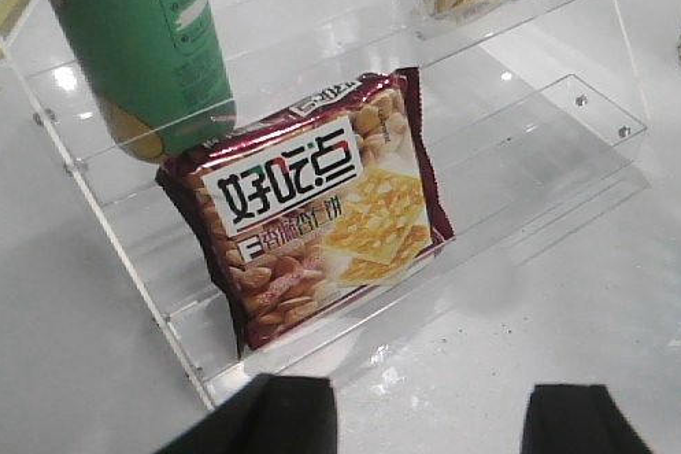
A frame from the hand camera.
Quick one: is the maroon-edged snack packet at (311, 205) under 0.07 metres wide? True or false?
False
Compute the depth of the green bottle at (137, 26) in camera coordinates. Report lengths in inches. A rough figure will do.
Approx. 11 inches
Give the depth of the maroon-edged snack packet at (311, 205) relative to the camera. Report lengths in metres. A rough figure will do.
Approx. 0.35 metres
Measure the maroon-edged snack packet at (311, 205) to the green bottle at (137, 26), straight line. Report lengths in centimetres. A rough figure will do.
Approx. 11 centimetres
